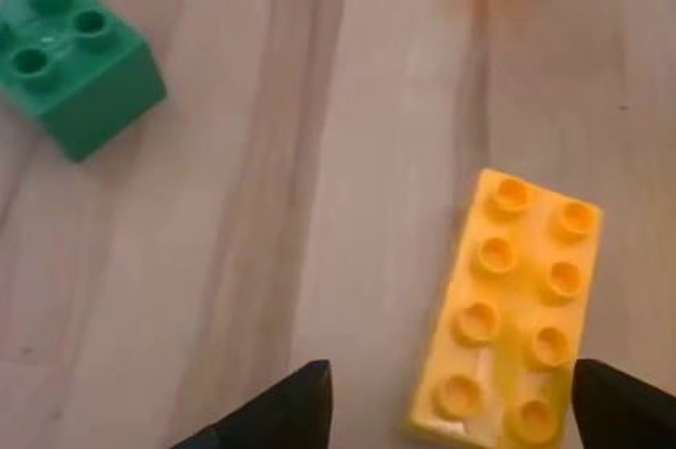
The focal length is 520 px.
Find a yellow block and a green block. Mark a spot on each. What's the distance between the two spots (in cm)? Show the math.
Yellow block: at (509, 318), depth ≈ 10.7 cm
Green block: at (53, 64), depth ≈ 11.1 cm
Offset across the image ≈ 11.2 cm
Depth offset = 11.1 − 10.7 = 0.4 cm
Straight-line distance = √(offset across the image² + depth offset²) = √(11.2² + 0.4²) = 11.2 cm
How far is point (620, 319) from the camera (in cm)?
13.2
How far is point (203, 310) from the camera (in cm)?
11.8
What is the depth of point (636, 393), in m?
0.09
